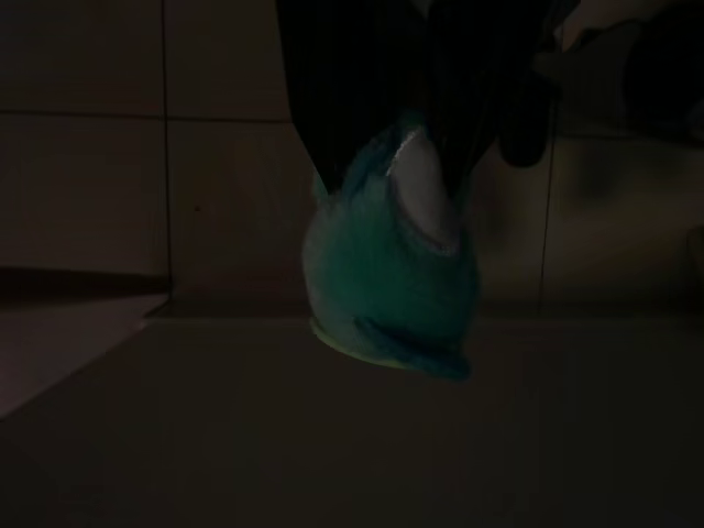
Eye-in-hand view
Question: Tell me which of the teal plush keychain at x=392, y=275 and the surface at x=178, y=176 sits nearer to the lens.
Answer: The teal plush keychain at x=392, y=275

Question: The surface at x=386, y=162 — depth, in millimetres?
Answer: 69 millimetres

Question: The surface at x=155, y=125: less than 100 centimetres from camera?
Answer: Yes

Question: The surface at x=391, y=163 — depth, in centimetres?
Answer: 6.9 centimetres

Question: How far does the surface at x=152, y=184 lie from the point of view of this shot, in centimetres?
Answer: 66.7 centimetres

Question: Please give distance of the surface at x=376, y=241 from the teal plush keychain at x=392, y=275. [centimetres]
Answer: 0.6 centimetres

